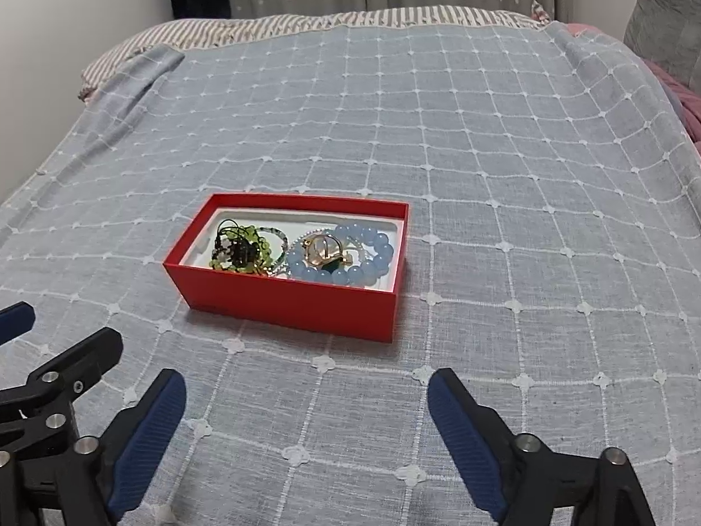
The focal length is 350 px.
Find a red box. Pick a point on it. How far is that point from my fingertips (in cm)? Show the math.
Where the fingertips would meet: at (312, 375), depth ~ 12.9 cm
Red box: at (299, 304), depth ~ 24.2 cm
Forward = object depth - fingertip depth = 24.2 - 12.9 = 11.3 cm
Right of the fingertips ~ -0.8 cm
Down from the fingertips ~ -1.9 cm
Straight-line distance = sqrt(forward**2 + right**2 + down**2) = sqrt(11.3**2 + (-0.8)**2 + (-1.9)**2) = 11.5 cm
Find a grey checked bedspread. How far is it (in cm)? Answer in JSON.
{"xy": [579, 276], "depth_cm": 24.7}
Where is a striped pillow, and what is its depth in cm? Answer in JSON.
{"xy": [183, 35], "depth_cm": 81.9}
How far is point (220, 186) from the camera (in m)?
0.436
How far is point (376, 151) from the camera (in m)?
0.447
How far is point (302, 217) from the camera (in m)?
0.292
